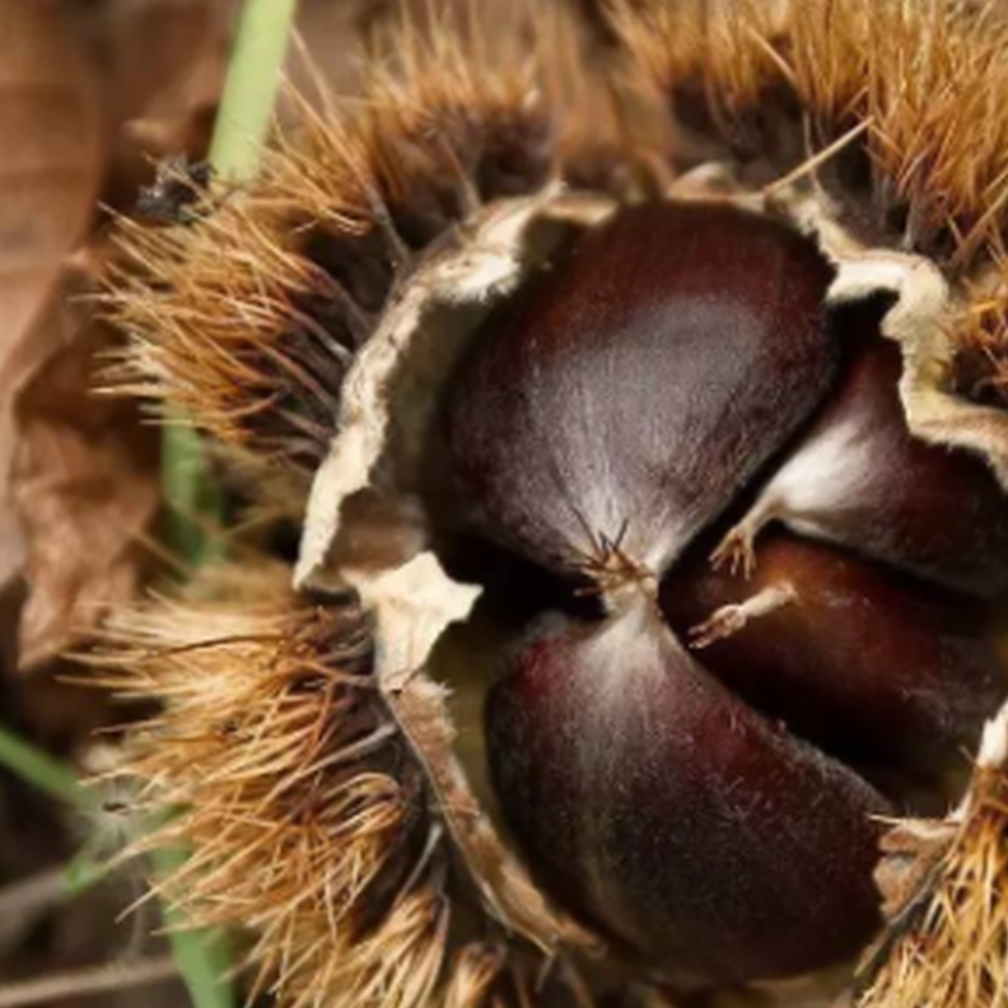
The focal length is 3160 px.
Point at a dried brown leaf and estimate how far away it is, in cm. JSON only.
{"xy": [78, 495], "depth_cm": 22.7}
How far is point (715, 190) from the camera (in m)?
0.211
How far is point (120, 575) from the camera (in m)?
0.228
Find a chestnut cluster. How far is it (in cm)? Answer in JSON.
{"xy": [754, 589], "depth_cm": 19.4}
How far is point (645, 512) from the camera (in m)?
0.194
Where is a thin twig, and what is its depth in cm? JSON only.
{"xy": [15, 999], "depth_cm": 22.9}
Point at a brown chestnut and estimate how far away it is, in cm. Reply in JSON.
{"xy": [680, 806], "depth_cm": 19.5}
